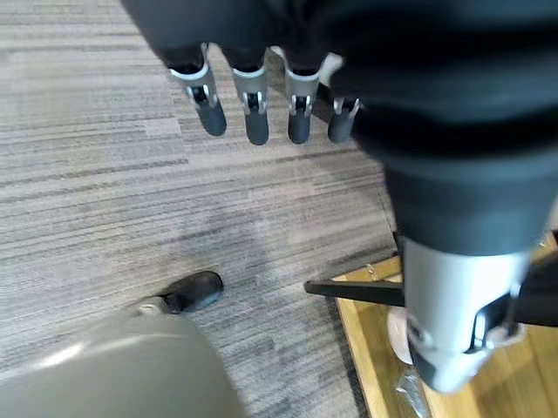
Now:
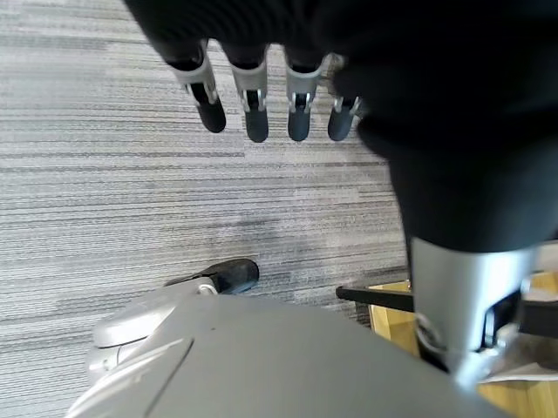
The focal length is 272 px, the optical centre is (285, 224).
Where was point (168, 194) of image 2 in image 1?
[107, 215]
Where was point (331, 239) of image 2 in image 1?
[293, 236]
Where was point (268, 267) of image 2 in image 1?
[232, 275]
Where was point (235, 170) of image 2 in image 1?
[180, 178]
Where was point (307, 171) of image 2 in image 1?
[258, 170]
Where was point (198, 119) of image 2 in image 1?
[130, 128]
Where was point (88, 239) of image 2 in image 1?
[23, 279]
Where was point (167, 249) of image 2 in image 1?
[117, 275]
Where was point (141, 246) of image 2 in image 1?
[86, 277]
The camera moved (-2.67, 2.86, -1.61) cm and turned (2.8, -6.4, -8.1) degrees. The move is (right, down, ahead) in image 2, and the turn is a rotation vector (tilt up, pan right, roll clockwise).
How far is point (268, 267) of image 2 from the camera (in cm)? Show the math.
Same point in image 1: (232, 275)
Lens distortion: small
Corrected for the turn = (232, 275) rotated by (-2.8, 6.4, 8.1) degrees = (255, 282)
Disparity in y = 282 - 267 = 15 px
Pixels from centre = 282 - 224 = 58 px
Depth = (focal length × move down - pixels from centre × move ahead) / disparity = (272 × 2.86 - 58 × (-1.61)) / 15 = (777.92 - (-93.38)) / 15 = 871.3 / 15 = 58.1 cm
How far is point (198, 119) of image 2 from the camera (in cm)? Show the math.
Same point in image 1: (130, 128)
Lens distortion: small
Corrected for the turn = (130, 128) rotated by (-2.8, 6.4, 8.1) degrees = (183, 130)
Disparity in x = 183 - 198 = -15 px
Pixels from centre = 183 - 285 = -102 px
Depth = (focal length × move right - pixels from centre × move ahead) / disparity = (272 × (-2.67) - (-102) × (-1.61)) / (-15) = (-726.24 - 164.22) / (-15) = -890.46 / (-15) = 59.4 cm
